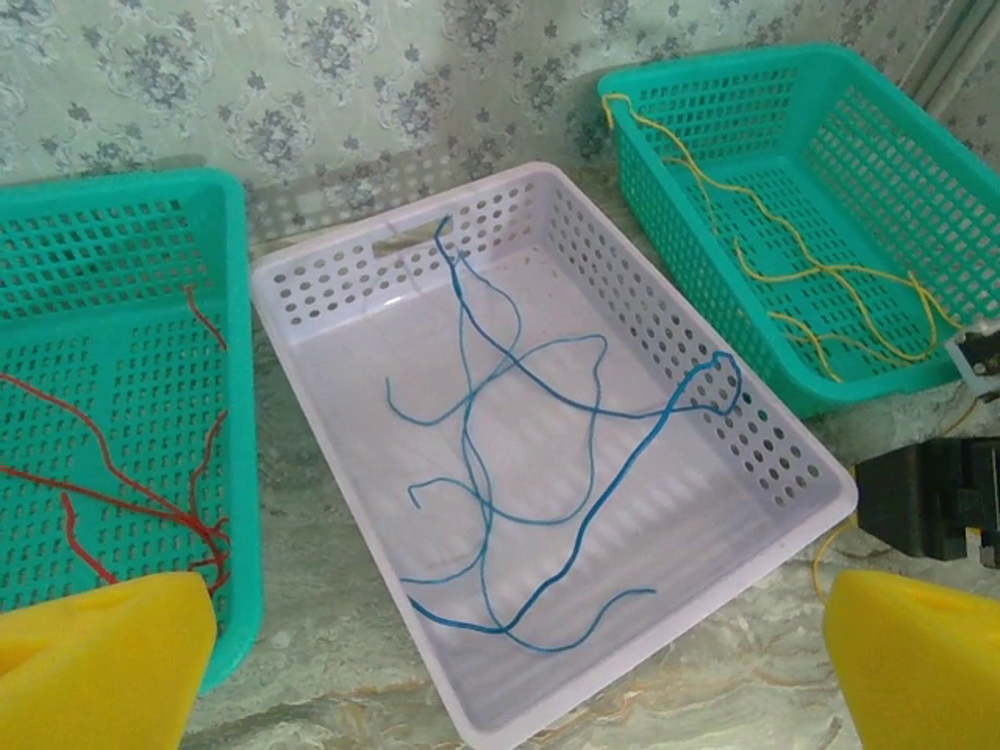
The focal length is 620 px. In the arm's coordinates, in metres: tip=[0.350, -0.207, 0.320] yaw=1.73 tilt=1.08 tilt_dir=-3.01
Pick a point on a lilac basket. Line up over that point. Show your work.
Lilac basket: at (314, 283)
Going straight down, the gripper lands: below the picture
Gap right in the picture ≈ -0.132 m
Gap up in the picture ≈ 0.287 m
Picture right, in the arm's axes = (cos(yaw), sin(yaw)) = (cos(1.73), sin(1.73)) = (-0.159, 0.987)
Picture up, in the arm's axes = (-sin(yaw), cos(yaw)) = (-0.987, -0.159)
Move = gap right * picture right + gap up * picture up = -0.132 * (-0.159, 0.987) + 0.287 * (-0.987, -0.159) = (-0.262, -0.176) m
Target = tip + move = (0.350, -0.207) + (-0.262, -0.176) = (0.088, -0.383) m
Length of the move = sqrt((-0.262)^2 + (-0.176)^2) = 0.316 m
Already lined up (within 0.02 m)? 0.316 >= 0.02, so no
